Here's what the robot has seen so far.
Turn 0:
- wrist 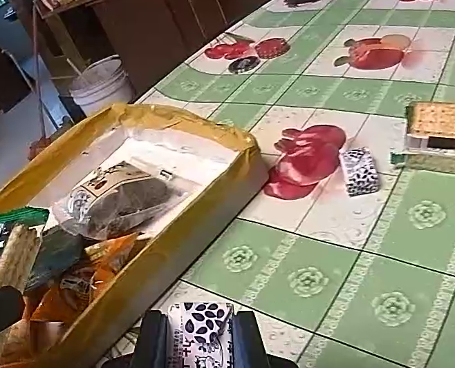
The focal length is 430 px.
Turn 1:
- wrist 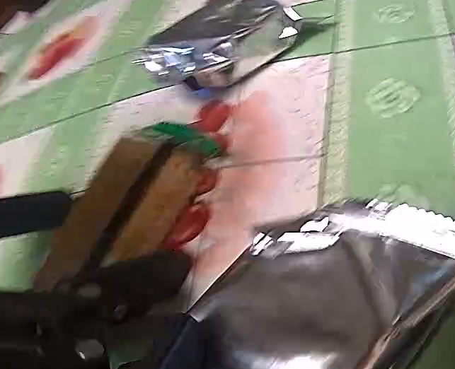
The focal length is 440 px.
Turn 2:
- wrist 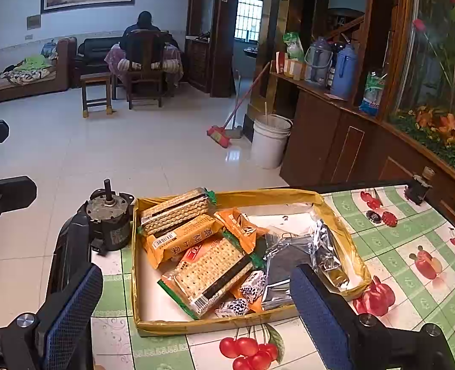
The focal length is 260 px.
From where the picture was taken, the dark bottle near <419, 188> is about 541 mm away.
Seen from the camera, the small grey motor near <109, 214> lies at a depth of 298 mm.
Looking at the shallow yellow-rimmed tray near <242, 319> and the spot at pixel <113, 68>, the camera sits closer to the shallow yellow-rimmed tray near <242, 319>.
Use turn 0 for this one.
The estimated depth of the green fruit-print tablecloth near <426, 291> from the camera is 200 mm.
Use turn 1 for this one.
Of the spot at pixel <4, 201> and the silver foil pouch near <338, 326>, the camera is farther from the spot at pixel <4, 201>.
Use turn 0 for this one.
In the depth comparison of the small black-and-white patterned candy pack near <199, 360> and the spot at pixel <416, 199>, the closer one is the small black-and-white patterned candy pack near <199, 360>.
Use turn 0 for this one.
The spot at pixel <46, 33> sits 2090 mm from the camera.
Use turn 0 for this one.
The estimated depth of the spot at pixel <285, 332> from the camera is 212 mm.
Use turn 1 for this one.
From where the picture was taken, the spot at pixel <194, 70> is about 216 mm away.
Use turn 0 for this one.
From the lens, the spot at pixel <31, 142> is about 2610 mm away.
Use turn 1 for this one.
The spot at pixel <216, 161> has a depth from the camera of 196 mm.
